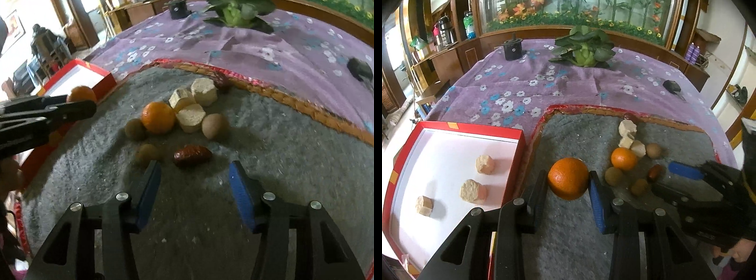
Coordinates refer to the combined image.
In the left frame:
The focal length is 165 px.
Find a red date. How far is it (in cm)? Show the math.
Pixel: (192, 155)
Edge pixels: (173, 161), (208, 149)
Apparent size = sqrt((208 - 173)^2 + (161 - 149)^2) = 37 px
Actual size: about 3.1 cm
Distance = focal length * actual size / apparent size = 165 * 3.1 / 37 = 13.8 cm
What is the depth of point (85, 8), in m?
2.329
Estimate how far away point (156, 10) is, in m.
1.230
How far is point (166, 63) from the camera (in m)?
0.243
